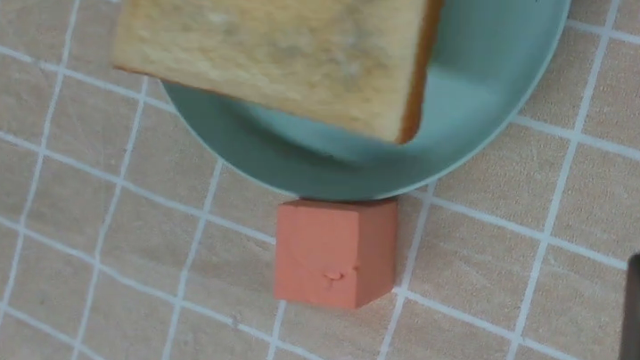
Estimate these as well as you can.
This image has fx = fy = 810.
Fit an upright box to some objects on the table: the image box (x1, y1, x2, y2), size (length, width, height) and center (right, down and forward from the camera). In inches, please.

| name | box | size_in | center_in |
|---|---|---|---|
| orange block | [274, 200, 398, 309] | [1.5, 1.4, 1.4] | [0.4, 1.0, 12.4] |

